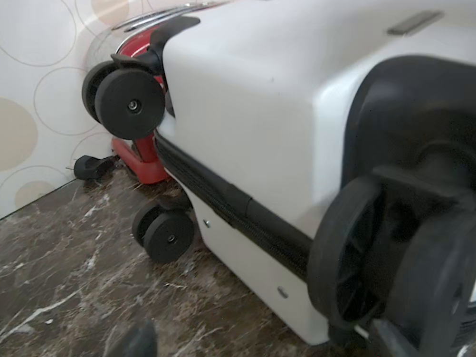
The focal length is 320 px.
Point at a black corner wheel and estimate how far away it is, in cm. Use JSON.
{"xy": [128, 95], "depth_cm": 26.5}
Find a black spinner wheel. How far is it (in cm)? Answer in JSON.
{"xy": [340, 295], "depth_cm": 12.0}
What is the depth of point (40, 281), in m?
0.368
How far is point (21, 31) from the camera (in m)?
0.443
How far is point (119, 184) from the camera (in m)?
0.487
